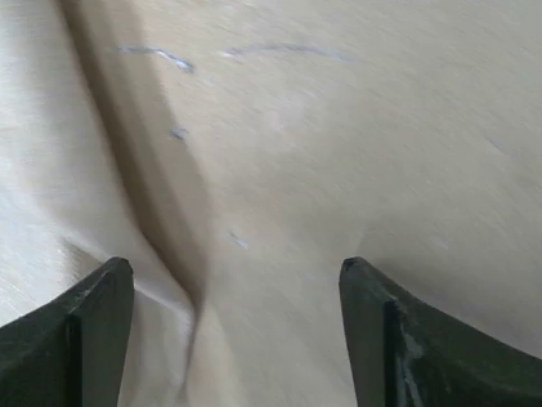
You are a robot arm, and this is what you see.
| depth reading for the spot at (252, 58) | 15 cm |
| closer: the spot at (116, 309) or the spot at (325, 260) | the spot at (116, 309) |
| camera depth of the spot at (95, 303) | 11 cm |
